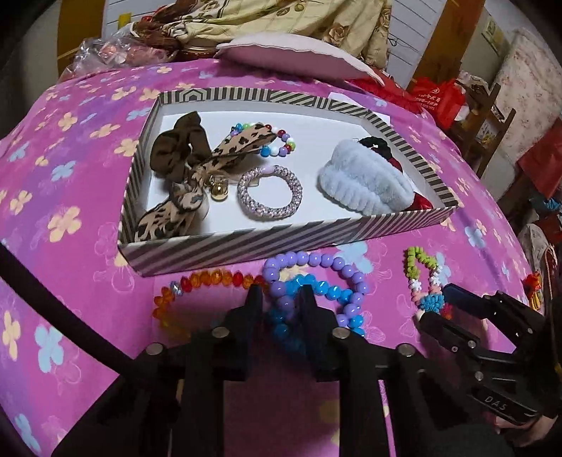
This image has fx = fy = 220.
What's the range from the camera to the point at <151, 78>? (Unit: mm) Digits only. 321
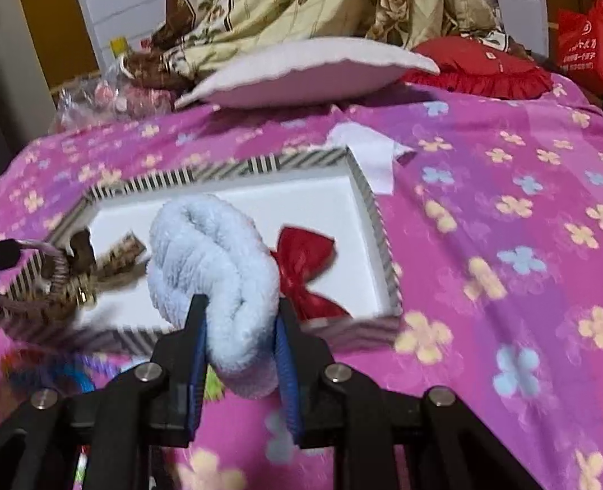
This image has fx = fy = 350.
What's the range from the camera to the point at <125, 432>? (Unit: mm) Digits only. 52
